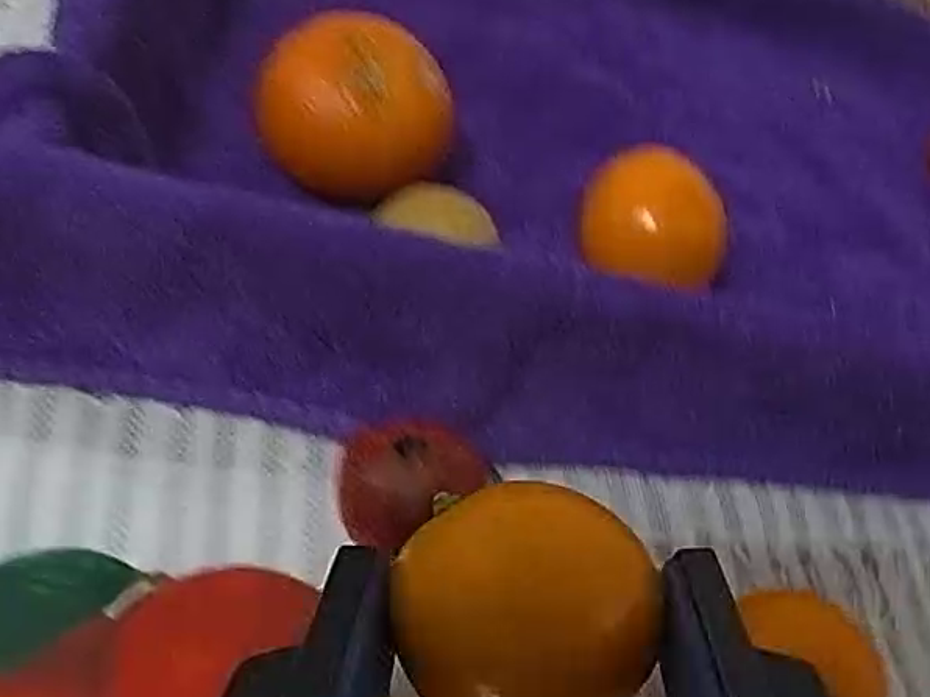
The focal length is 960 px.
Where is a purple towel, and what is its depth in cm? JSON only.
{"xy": [696, 340], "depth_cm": 16.1}
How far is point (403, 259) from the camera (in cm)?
14.6
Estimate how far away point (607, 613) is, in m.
0.105
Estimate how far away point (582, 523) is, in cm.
11.1
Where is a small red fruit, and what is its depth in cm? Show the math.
Position in the image: (404, 479)
Opposite edges: (339, 520), (457, 433)
Size in the image = sqrt((457 - 339)^2 + (520 - 433)^2) = 147 px
Actual size: about 2.2 cm
Depth = focal length * actual size / size in the image = 960 * 2.2 / 147 = 14.4 cm
